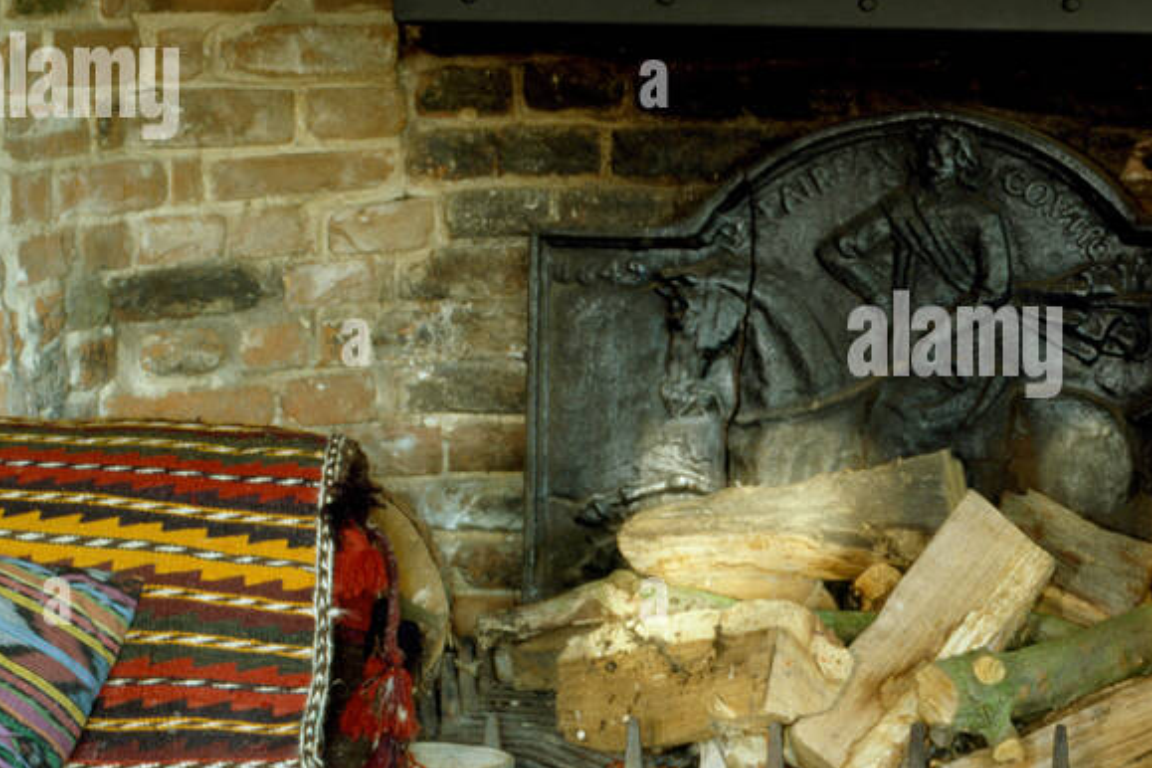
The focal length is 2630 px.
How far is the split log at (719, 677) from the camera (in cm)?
351.8
